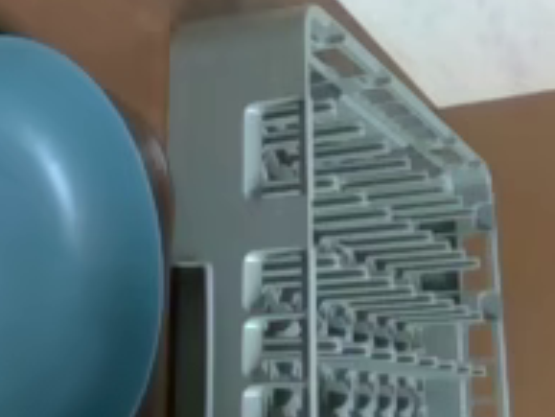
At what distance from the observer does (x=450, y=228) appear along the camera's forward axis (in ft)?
3.305

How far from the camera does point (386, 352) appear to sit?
2.217 ft

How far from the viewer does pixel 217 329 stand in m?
0.571

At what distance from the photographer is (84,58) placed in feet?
1.786

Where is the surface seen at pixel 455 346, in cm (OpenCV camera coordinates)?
(18.0, 13.8, 95.8)

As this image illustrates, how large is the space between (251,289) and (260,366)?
0.046m

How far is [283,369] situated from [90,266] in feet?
0.442

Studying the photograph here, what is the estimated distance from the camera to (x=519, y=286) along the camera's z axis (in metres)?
1.119

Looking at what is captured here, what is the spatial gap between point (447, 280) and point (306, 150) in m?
0.438

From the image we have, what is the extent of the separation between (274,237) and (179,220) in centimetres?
6.6

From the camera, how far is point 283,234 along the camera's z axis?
1.864 ft

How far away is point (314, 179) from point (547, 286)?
1.989ft

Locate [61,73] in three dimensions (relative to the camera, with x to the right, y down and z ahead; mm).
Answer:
(-104, -66, 448)

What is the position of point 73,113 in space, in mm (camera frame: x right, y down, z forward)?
(-102, -48, 466)

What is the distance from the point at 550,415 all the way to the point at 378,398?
463 mm

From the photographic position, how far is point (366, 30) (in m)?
1.008

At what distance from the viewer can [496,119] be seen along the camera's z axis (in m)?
1.179

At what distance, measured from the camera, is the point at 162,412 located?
0.570 metres
